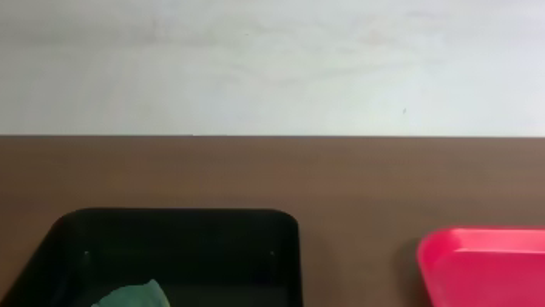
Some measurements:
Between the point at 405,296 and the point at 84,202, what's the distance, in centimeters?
About 31.3cm, straight-line.
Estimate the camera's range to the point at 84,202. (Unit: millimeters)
About 484mm.
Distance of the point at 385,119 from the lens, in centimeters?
Depth: 62.4cm.
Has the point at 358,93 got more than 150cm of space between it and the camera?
no
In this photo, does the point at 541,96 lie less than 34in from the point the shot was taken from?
yes
